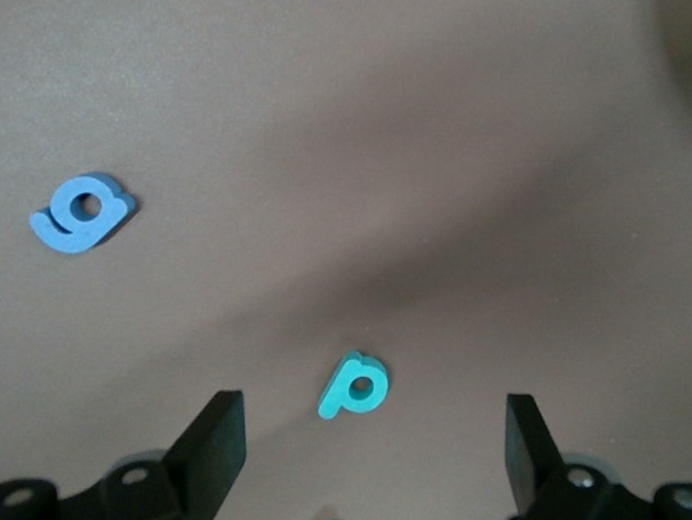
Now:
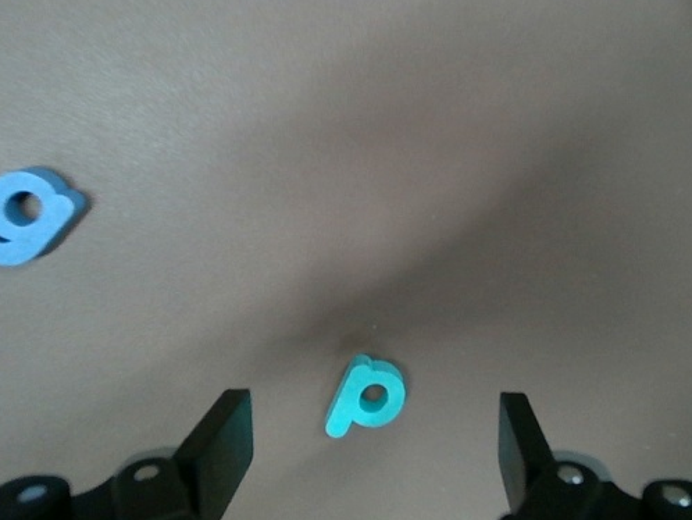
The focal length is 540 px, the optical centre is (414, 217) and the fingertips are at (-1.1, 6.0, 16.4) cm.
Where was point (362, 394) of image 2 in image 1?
[351, 384]
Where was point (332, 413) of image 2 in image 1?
[325, 399]
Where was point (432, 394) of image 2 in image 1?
[414, 385]
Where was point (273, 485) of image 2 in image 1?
[270, 456]
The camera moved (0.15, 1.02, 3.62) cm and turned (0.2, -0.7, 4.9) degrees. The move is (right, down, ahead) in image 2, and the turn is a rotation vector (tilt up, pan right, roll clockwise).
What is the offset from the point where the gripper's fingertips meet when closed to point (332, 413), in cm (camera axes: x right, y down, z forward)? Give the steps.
Match in image 1: (325, 399)
Lens distortion: small
With the camera's turn undone = (325, 399) rotated by (-0.2, 0.7, -4.9) degrees = (348, 407)
Disparity in x = 348 - 332 = 16 px
Pixels from centre = 348 - 414 = -66 px
Depth = (focal length × move right - pixels from centre × move ahead) / disparity = (540 × 0.15 - (-66) × 3.62) / 16 = (81 - (-238.92)) / 16 = 319.92 / 16 = 20.0 cm
Right of the camera = (x - centre x) × depth / focal length = (332 - 414) × 20.0 / 540 = -3.0 cm
Down from the camera = (y - centre y) × depth / focal length = (413 - 217) × 20.0 / 540 = 7.3 cm
From the fingertips = (right, down, depth) - fingertips = (-3.0, 7.3, 20.0) - (-1.1, 6.0, 16.4) = (-1.9, 1.3, 3.6) cm
Between the fingers? no
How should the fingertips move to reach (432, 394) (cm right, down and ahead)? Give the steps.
Match in image 1: (414, 385)
Lens distortion: small
With the camera's turn undone = (414, 385) rotated by (-0.2, 0.7, -4.9) degrees = (435, 386)
Disparity in y = 386 - 394 = -8 px, too small to triangulate
Estimated depth ≈ 21.5 cm
Right of the camera = (x - centre x) × depth / focal length = (432 - 414) × 21.5 / 540 = 0.7 cm
Down from the camera = (y - centre y) × depth / focal length = (394 - 217) × 21.5 / 540 = 7.0 cm
From the fingertips = (right, down, depth) - fingertips = (0.7, 7.0, 21.5) - (-1.1, 6.0, 16.4) = (1.8, 1.0, 5.1) cm
Between the fingers? no
